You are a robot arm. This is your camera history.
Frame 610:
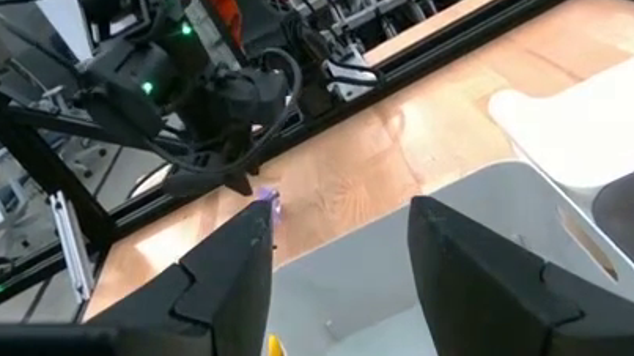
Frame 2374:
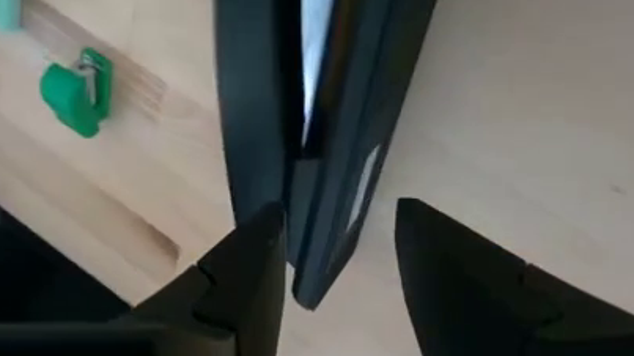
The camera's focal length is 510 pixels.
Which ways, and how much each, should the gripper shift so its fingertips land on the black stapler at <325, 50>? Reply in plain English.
Roughly 0.1 cm left, 2.9 cm up and 3.1 cm forward.
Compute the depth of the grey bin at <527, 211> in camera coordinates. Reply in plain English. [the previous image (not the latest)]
It's roughly 32.3 cm from the lens.
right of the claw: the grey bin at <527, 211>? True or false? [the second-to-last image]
True.
